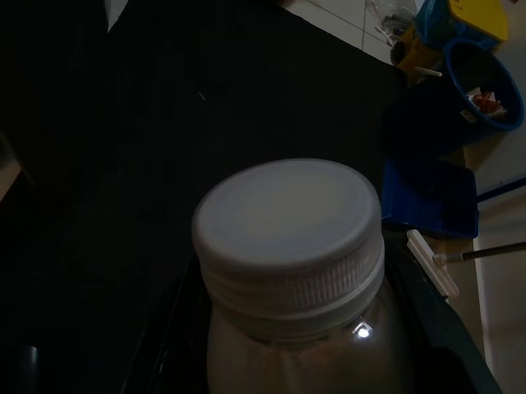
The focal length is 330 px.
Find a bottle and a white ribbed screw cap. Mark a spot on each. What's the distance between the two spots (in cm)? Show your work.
Bottle: pixel (306, 322), depth ≈ 6.0 cm
White ribbed screw cap: pixel (289, 241), depth ≈ 5.9 cm
Offset across the image ≈ 1.5 cm
Depth offset = 6.0 - 5.9 = 0.1 cm
Total distance = √(offset across the image² + depth offset²) = √(1.5² + 0.1²) = 1.5 cm
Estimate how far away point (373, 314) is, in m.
0.066
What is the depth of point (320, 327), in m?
0.061
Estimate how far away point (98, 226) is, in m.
0.491
